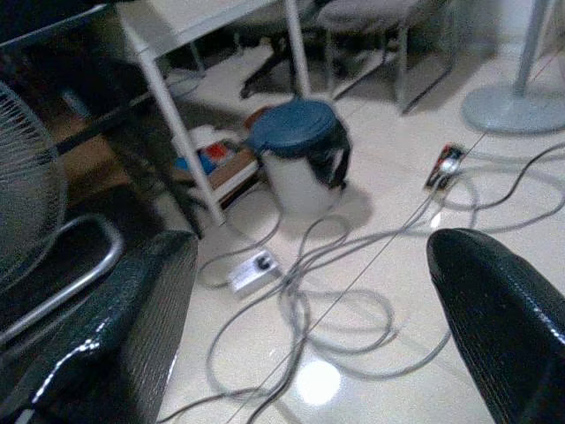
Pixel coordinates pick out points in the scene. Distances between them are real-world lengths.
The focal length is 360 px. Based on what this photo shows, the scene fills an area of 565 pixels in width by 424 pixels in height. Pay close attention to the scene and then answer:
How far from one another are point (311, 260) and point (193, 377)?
44.8cm

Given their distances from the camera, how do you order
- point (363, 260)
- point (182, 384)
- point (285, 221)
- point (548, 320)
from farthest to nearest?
point (285, 221) > point (363, 260) > point (182, 384) > point (548, 320)

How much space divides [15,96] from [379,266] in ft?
2.93

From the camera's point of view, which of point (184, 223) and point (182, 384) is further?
point (184, 223)

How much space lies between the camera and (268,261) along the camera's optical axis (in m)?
1.08

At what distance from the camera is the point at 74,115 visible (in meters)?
0.91

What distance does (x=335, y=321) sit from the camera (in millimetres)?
923

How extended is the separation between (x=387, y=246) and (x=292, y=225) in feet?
1.04

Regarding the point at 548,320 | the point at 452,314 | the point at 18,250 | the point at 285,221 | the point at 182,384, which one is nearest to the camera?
the point at 548,320

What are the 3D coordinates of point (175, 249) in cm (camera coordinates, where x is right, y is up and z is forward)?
(-2.5, -0.8, 8.4)

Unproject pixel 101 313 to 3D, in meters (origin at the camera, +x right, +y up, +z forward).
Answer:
(-0.031, -0.017, 0.061)

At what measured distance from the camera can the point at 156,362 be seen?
0.239 feet

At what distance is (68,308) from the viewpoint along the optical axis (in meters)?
0.70

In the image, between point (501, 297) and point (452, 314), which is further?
point (452, 314)

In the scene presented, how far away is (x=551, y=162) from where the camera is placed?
115.8 cm

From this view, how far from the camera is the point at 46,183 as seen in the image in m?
0.65

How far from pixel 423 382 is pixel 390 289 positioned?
0.789 ft

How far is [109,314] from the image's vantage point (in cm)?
6.1

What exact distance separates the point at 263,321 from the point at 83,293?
0.44 metres

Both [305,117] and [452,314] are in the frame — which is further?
[305,117]

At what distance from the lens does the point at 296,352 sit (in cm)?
88.3

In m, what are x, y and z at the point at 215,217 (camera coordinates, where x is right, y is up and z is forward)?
(-0.241, -0.013, 1.266)

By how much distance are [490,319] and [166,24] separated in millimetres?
1004
